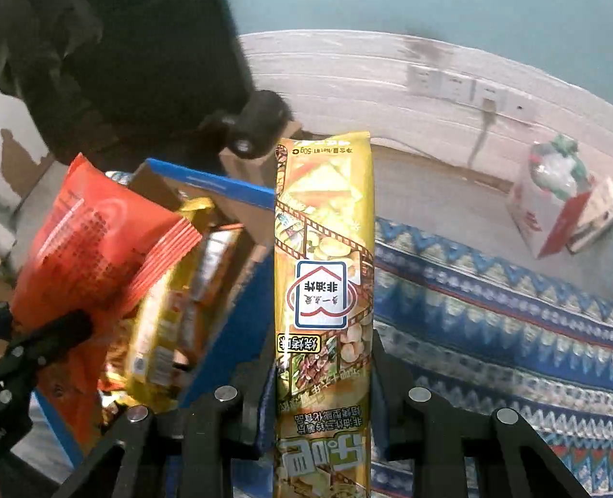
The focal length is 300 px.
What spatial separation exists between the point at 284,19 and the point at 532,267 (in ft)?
3.115

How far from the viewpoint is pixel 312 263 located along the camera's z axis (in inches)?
4.08

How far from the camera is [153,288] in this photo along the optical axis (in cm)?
24.8

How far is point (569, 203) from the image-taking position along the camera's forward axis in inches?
17.30

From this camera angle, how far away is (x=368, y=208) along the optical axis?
0.363 ft

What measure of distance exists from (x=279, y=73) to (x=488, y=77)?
1.966 ft

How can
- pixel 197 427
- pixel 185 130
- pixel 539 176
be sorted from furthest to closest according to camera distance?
pixel 185 130, pixel 539 176, pixel 197 427

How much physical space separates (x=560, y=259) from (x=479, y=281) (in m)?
0.639

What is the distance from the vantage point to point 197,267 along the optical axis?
28.9cm

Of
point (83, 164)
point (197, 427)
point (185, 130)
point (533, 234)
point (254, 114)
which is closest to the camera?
point (197, 427)

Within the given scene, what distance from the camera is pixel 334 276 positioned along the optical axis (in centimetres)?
10.1

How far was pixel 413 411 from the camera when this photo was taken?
68mm

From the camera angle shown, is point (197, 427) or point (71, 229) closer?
point (197, 427)

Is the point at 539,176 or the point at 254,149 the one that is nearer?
the point at 539,176

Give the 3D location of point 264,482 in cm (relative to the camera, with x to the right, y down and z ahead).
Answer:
(-4.2, 20.7, 20.4)

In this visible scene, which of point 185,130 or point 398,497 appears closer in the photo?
point 398,497

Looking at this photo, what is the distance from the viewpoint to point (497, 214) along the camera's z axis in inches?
28.52

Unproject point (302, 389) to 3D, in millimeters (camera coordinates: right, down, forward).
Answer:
(-2, 46, 90)

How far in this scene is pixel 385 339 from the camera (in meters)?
0.263

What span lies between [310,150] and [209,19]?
2.657 feet

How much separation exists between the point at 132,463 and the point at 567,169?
2.642ft

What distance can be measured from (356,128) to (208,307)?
0.771m

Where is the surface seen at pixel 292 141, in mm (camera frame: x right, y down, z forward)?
(-7, -47, 125)
